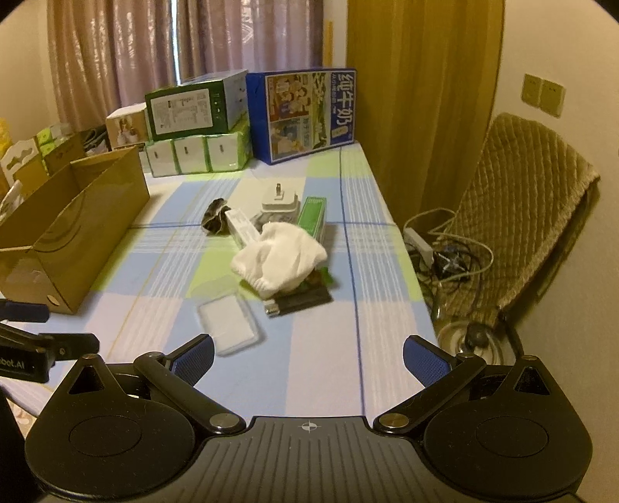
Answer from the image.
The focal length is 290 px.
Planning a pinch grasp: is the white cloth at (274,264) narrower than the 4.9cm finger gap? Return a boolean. False
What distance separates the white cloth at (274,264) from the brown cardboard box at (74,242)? Best guess: 31.1cm.
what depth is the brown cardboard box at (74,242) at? Roughly 32.8cm.
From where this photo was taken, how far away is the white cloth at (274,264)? 34.3cm, roughly.
